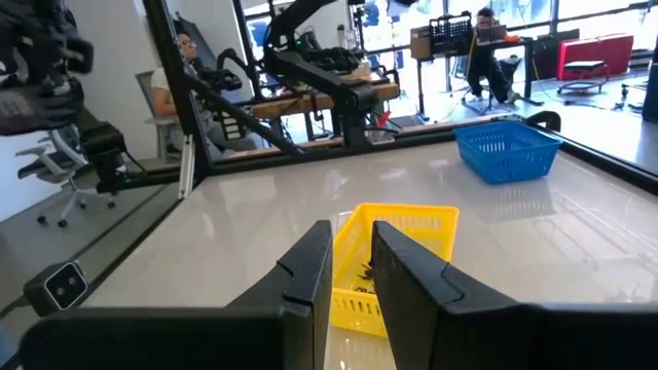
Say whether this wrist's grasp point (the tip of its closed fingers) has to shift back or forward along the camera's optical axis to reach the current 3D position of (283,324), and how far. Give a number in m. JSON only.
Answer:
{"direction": "back", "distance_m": 0.075}

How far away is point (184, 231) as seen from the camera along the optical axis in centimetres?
57.7

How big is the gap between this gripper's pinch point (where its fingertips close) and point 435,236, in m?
0.285

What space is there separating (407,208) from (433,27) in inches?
111.56

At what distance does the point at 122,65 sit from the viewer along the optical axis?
316.2 cm

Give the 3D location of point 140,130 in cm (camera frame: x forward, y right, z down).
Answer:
(336.2, -188.2, -54.9)

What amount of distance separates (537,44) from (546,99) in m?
0.650

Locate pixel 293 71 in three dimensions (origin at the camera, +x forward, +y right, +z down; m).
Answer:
(0.785, -0.078, -0.265)

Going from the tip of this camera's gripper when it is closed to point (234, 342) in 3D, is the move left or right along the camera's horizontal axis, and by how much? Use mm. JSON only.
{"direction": "left", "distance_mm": 20}

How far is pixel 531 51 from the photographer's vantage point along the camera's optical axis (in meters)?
3.126

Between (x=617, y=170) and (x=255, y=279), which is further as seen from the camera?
(x=617, y=170)

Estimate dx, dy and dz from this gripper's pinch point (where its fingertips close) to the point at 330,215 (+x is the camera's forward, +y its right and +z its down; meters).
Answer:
(0.427, -0.005, 0.031)

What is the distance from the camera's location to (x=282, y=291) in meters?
0.063

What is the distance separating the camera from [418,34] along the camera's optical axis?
2780 millimetres

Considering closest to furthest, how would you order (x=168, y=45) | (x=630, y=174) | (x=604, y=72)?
(x=630, y=174)
(x=168, y=45)
(x=604, y=72)

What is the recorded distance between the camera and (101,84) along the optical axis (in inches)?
126.68

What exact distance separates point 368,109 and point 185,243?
1.506ft

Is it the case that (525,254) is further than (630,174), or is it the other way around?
(630,174)

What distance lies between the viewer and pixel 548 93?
10.235 feet

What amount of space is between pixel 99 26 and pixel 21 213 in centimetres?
177.0

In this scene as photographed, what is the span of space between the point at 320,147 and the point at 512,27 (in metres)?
3.258

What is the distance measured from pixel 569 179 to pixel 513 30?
3359mm

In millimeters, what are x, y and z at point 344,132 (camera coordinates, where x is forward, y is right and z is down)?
(779, 42, -121)

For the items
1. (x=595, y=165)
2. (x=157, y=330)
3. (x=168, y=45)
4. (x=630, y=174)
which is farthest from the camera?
(x=168, y=45)

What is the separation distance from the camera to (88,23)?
304.1cm

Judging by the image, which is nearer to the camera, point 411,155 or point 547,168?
point 547,168

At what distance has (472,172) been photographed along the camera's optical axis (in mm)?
591
